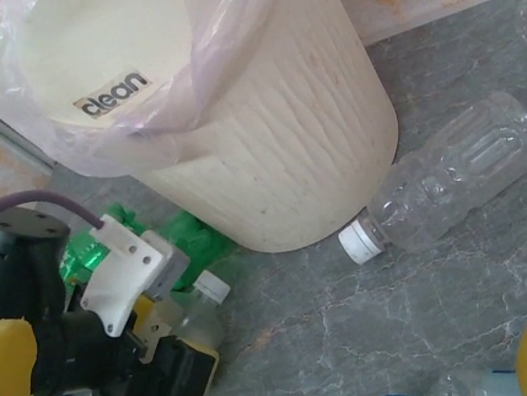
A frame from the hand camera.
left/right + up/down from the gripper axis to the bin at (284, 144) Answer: right by 0.005 m / down by 0.067 m
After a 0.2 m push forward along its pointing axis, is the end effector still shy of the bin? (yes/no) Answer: yes
